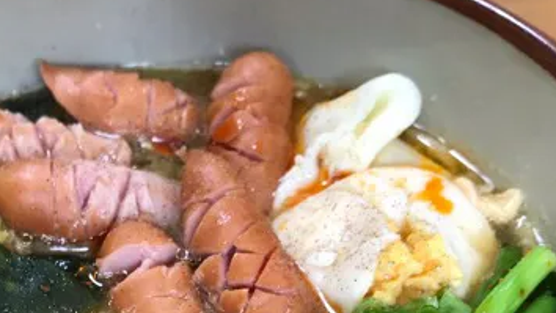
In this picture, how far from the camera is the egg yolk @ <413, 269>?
~11.4 in

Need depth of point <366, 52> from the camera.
~12.7 in

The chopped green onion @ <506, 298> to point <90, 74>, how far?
~4.5 in

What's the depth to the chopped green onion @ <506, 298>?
~11.0 in

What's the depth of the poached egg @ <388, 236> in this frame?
~11.7 in

